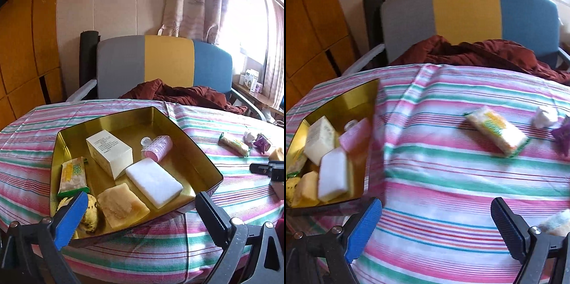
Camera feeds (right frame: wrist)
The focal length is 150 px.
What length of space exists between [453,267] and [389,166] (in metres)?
0.17

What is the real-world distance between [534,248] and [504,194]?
132 mm

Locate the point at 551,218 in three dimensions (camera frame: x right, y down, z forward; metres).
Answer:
(0.139, 0.083, 0.110)

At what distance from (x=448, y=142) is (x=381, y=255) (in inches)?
7.49

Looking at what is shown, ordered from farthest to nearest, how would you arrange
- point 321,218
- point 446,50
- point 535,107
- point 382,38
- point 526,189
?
point 382,38
point 446,50
point 535,107
point 321,218
point 526,189

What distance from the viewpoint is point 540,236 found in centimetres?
5.3

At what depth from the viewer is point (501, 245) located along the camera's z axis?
0.429 ft

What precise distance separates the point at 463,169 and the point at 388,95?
259mm

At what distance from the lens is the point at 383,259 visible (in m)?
0.14

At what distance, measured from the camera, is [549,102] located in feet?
0.85

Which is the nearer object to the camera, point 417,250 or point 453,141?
point 417,250

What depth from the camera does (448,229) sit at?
6.16 inches

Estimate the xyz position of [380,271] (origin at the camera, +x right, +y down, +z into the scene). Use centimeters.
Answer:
(-6.3, 16.1, 13.2)

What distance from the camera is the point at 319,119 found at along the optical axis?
28.6cm

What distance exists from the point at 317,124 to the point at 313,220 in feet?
0.66

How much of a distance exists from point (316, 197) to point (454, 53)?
0.59 meters

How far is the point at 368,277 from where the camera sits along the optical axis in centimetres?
12.7

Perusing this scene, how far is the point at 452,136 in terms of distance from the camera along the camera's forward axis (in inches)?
9.48

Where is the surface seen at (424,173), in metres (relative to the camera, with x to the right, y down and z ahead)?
(-0.005, 0.044, 0.208)

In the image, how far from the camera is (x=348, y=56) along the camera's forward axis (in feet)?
3.59

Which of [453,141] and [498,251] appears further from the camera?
[453,141]

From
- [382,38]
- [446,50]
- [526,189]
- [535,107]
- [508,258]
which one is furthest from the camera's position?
[382,38]

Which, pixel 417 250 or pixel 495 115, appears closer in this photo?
pixel 417 250
